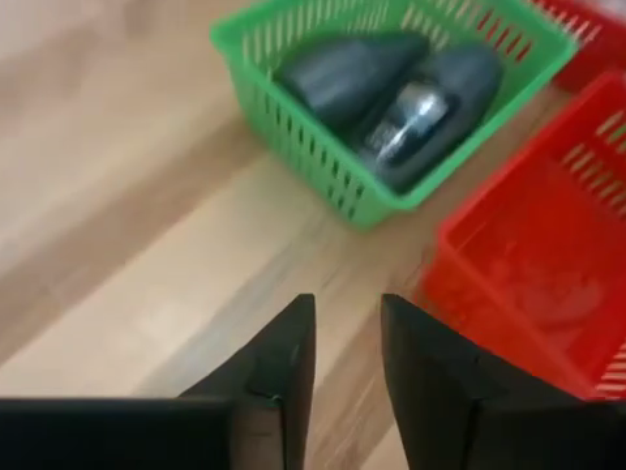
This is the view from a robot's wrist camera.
**Which way does the red basket located at (x=578, y=276) have to go in the picture to reach the green basket located at (x=253, y=38)? Up or down?**
Up

**The green basket located at (x=253, y=38) stays put; if you carried the red basket located at (x=578, y=276) there, would you move it right or left across the image?**
Left

